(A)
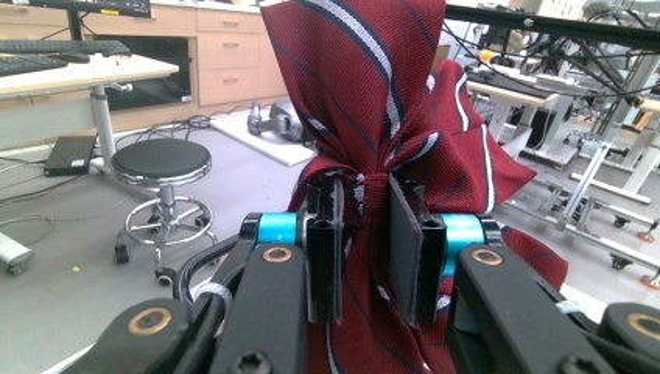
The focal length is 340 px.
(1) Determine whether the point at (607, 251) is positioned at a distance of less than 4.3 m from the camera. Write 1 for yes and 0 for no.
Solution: 1
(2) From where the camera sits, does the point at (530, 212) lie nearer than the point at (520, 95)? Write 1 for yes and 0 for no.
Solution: 0
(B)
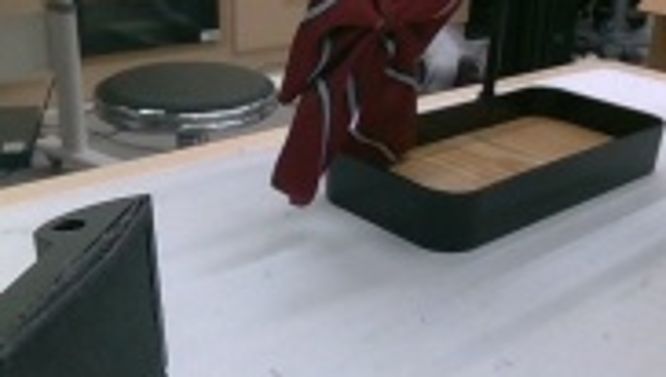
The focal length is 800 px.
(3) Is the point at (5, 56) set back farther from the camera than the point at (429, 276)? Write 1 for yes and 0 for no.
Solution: 1
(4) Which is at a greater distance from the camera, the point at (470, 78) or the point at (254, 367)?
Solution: the point at (470, 78)
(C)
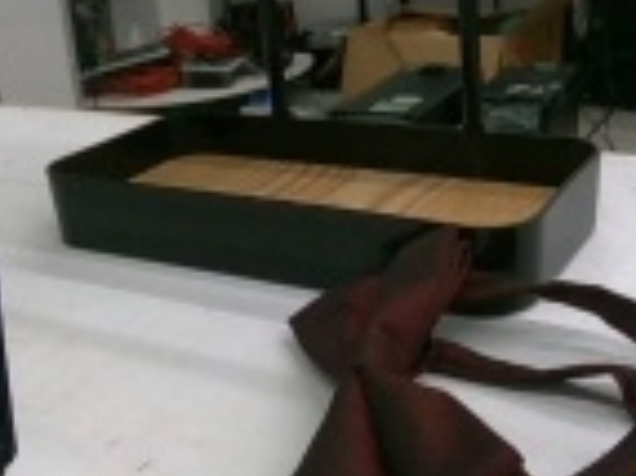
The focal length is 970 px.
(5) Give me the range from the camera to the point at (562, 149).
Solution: around 0.37 m
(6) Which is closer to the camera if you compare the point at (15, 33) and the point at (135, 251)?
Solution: the point at (135, 251)
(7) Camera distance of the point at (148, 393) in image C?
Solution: around 0.27 m
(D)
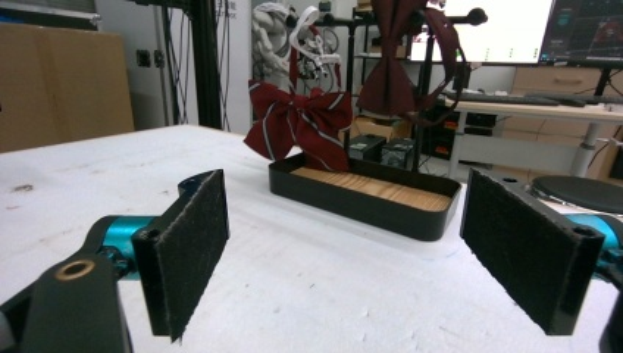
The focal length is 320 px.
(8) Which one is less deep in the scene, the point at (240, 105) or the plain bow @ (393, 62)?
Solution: the plain bow @ (393, 62)
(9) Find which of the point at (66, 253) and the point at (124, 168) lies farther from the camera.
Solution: the point at (124, 168)
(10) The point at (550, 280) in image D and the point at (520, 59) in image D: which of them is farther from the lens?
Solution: the point at (520, 59) in image D
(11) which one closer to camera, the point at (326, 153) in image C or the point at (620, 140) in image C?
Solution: the point at (326, 153) in image C
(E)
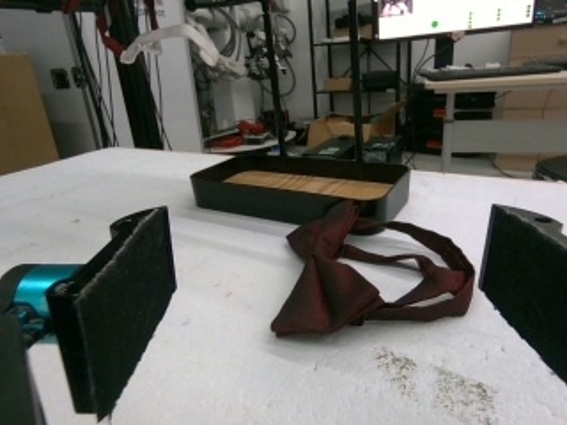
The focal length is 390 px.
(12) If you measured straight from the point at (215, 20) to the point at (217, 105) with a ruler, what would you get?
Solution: around 0.64 m
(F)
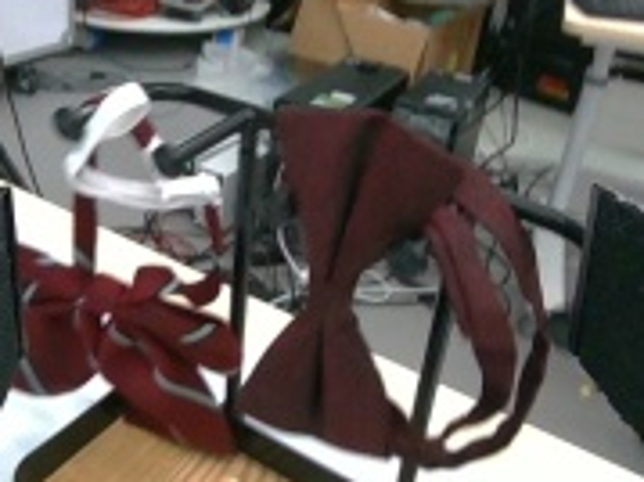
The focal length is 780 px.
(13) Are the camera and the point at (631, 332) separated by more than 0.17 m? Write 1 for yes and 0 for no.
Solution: 0
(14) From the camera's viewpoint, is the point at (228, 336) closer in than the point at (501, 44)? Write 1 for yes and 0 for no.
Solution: 1
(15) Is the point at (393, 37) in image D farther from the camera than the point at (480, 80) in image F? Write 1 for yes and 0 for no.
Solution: 0
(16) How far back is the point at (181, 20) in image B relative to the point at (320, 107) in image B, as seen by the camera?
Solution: around 2.59 m
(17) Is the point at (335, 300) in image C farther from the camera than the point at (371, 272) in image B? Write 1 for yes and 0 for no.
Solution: 0
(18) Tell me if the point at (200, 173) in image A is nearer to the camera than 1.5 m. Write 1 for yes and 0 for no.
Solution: 1
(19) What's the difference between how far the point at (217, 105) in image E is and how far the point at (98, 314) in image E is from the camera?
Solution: around 3.09 m
